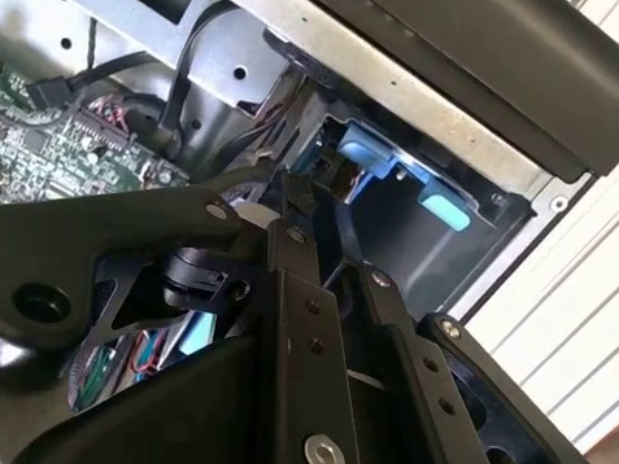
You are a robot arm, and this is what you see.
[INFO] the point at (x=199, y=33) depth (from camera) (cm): 18.5
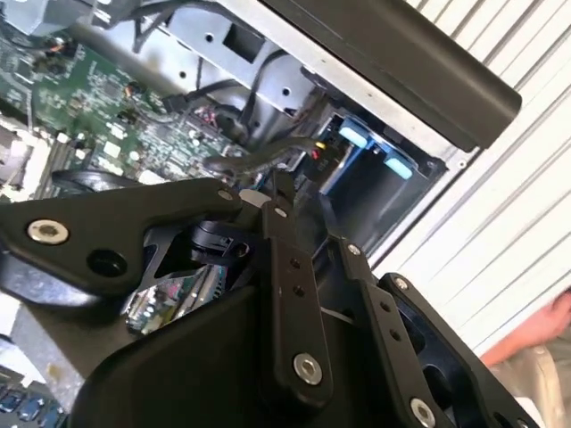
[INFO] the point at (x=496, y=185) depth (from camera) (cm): 35.8
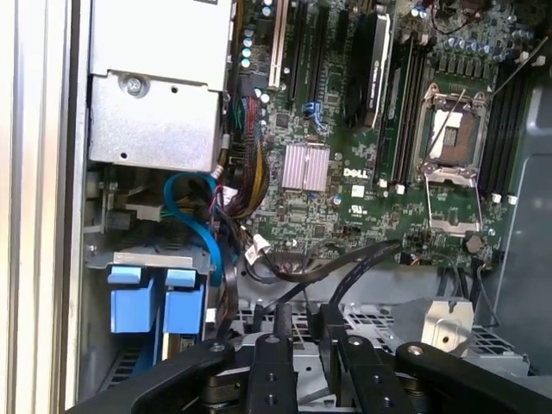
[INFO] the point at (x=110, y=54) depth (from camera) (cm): 16.5
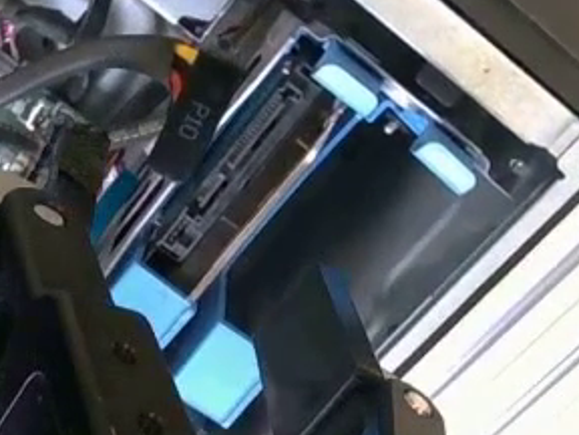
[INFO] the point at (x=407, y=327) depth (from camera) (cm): 20.9
